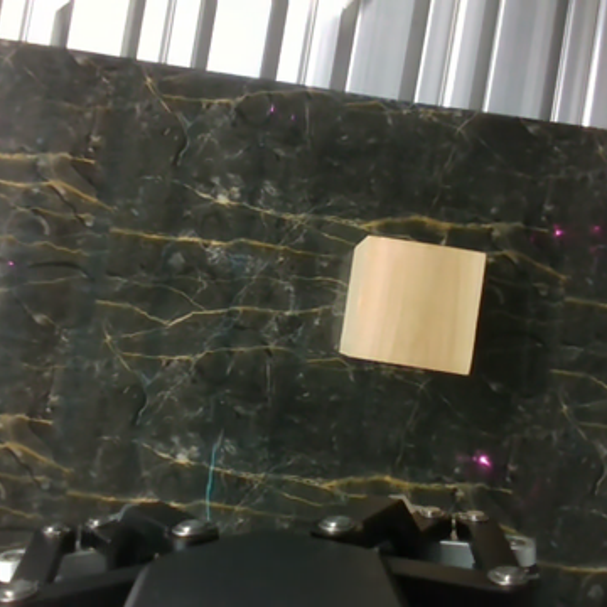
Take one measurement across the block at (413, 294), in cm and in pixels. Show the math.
Physical size ~ 6.0 cm
Edge pixels: (403, 365), (421, 244)
Size in the image = sqrt((421 - 403)**2 + (365 - 244)**2) = 122 px
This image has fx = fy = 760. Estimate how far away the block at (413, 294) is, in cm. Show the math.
Depth = focal length * physical size / size in the image = 760 * 6.0 / 122 = 37.4 cm
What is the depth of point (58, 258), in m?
0.426
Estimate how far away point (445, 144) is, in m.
0.433
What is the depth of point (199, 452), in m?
0.422
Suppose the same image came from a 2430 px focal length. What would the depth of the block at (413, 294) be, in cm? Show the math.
Depth = focal length * physical size / size in the image = 2430 * 6.0 / 122 = 119.5 cm
